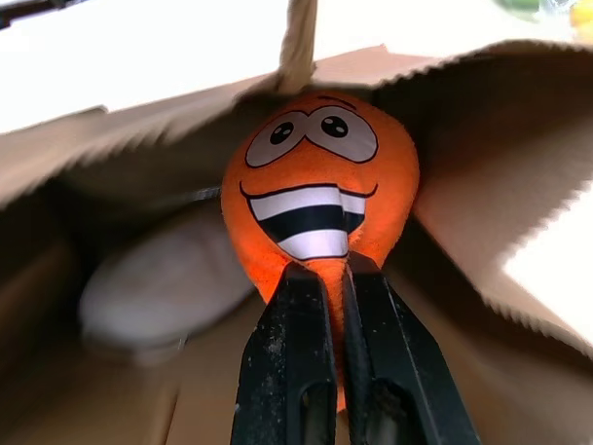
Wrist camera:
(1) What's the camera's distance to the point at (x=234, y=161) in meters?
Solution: ~0.123 meters.
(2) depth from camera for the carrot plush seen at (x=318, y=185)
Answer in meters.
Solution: ~0.098 meters.
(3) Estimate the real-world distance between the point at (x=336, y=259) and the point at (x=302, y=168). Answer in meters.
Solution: ~0.027 meters.
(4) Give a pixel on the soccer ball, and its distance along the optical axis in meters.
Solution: I can't see the soccer ball here.
